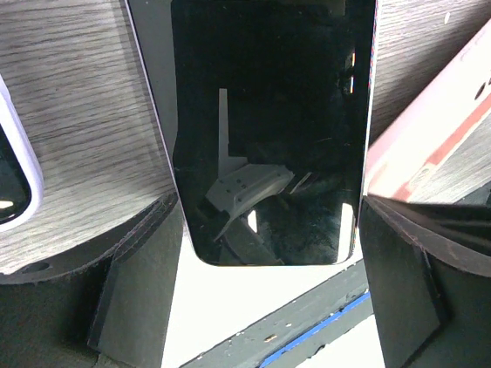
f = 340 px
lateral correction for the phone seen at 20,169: left
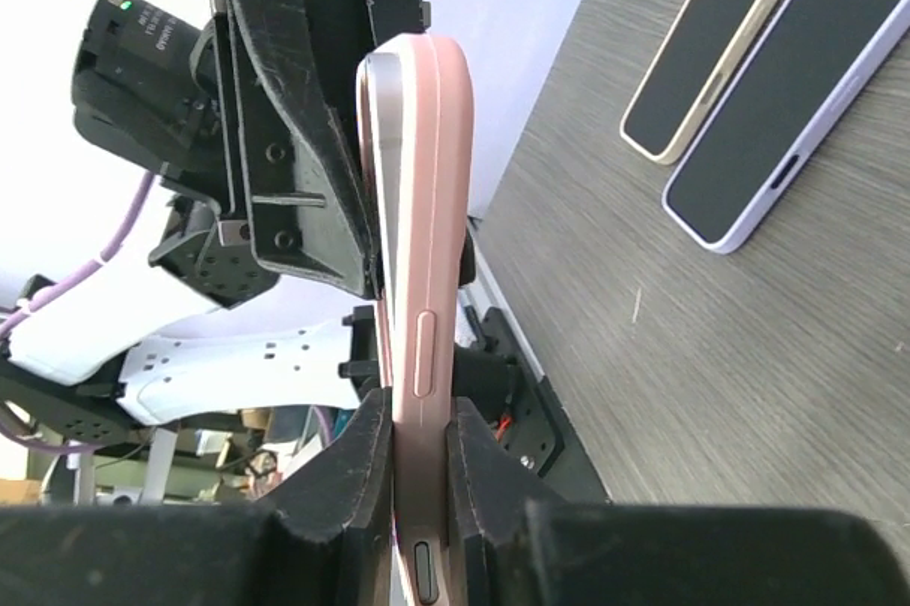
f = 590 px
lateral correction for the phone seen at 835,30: right
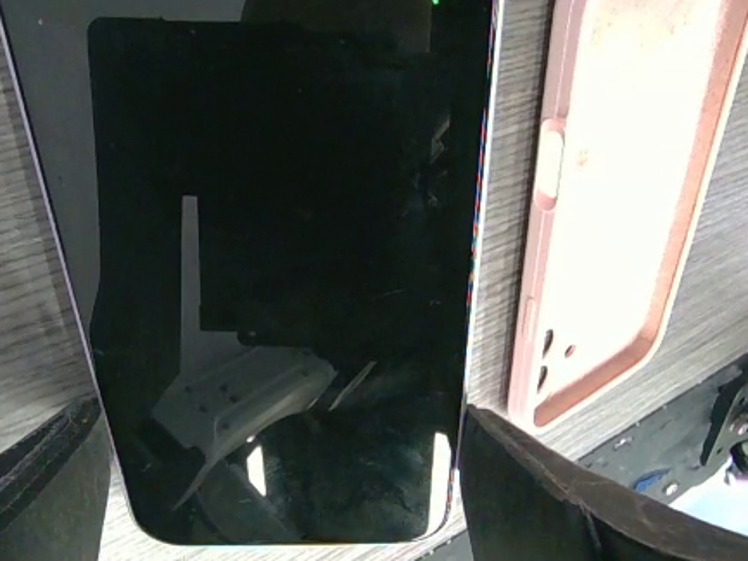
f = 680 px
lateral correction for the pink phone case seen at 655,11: right
